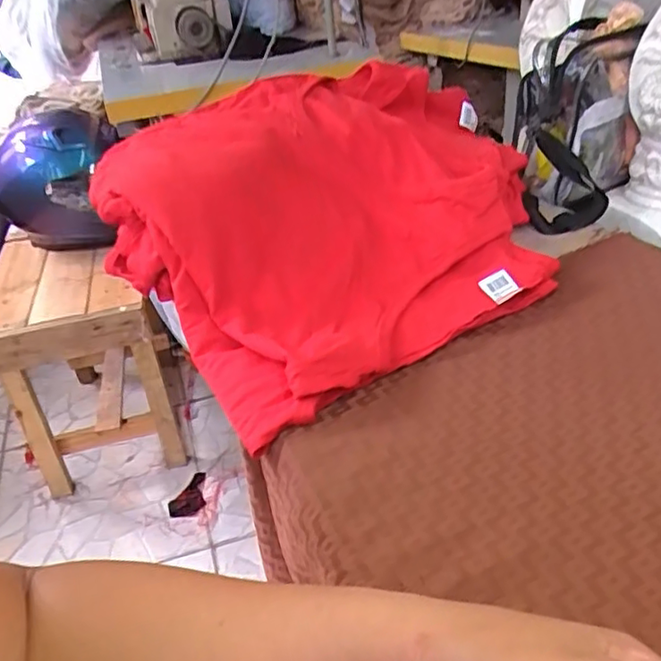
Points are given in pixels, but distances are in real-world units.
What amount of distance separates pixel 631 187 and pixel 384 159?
0.356m

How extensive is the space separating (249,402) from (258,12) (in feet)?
3.202

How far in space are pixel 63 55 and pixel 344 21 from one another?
0.820 metres

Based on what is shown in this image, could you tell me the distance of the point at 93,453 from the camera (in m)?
1.371

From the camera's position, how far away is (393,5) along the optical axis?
1.403 metres

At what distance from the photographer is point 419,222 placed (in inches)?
25.62

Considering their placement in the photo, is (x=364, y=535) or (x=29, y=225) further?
(x=29, y=225)

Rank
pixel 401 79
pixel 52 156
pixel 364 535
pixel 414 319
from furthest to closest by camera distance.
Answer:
pixel 52 156, pixel 401 79, pixel 414 319, pixel 364 535

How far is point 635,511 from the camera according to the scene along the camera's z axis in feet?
1.332

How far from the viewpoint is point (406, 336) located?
1.842ft

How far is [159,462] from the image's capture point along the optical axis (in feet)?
4.463

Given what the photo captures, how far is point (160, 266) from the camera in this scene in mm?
595

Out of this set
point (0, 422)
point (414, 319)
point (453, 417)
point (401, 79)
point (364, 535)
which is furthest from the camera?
point (0, 422)

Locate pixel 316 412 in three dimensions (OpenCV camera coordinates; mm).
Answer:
(-12, 67, 494)

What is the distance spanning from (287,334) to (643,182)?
0.527 metres

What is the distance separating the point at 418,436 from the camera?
47.4 centimetres

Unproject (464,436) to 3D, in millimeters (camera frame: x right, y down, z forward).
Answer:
(104, 82, 471)

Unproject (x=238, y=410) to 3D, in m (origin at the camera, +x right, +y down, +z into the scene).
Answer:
(-0.077, 0.066, 0.505)

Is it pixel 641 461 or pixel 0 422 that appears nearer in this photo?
pixel 641 461

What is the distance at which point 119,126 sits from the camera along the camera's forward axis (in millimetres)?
1102

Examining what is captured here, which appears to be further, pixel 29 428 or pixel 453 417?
pixel 29 428

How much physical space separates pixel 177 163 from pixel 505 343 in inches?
14.91

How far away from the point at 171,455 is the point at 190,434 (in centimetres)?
10.9
